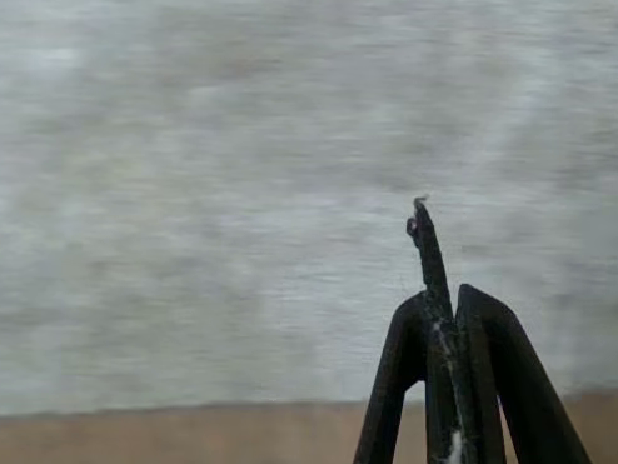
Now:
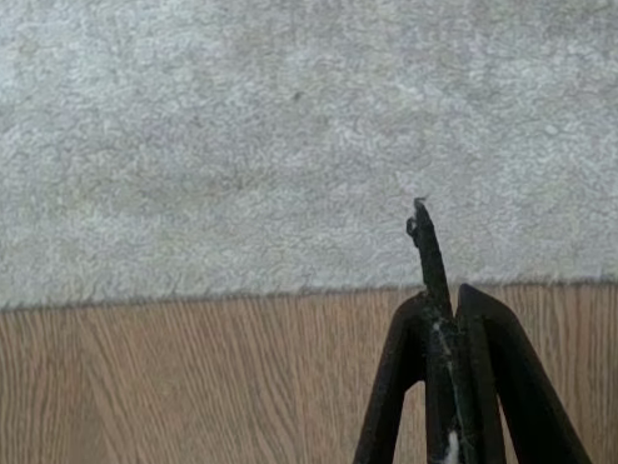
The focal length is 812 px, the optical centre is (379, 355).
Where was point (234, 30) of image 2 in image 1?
[10, 189]
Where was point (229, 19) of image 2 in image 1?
[4, 180]
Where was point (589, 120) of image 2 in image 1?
[340, 264]
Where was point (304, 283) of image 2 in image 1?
[101, 405]
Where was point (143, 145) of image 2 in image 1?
out of view
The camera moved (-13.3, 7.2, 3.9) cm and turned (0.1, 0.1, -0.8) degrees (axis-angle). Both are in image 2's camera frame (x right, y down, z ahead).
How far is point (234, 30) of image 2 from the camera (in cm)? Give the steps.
Same point in image 1: (10, 189)
Lens distortion: small
Without the rotation = (10, 189) rotated by (-0.1, -0.1, 0.8) degrees = (11, 185)
Shift in x = 11 - 234 = -223 px
Pixels from centre = 11 - 379 = -368 px
Depth = (focal length * move right - pixels from centre * move ahead) / shift = (812 * (-13.3) - (-368) * 3.9) / (-223) = (-10799.6 - (-1435.2)) / (-223) = -9364.4 / (-223) = 42.0 cm
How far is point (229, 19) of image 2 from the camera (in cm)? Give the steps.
Same point in image 1: (4, 180)
Lens distortion: small
Without the rotation = (4, 180) rotated by (-0.1, -0.1, 0.8) degrees = (5, 176)
Shift in x = 5 - 229 = -224 px
Pixels from centre = 5 - 379 = -374 px
Depth = (focal length * move right - pixels from centre * move ahead) / shift = (812 * (-13.3) - (-374) * 3.9) / (-224) = (-10799.6 - (-1458.6)) / (-224) = -9341 / (-224) = 41.7 cm
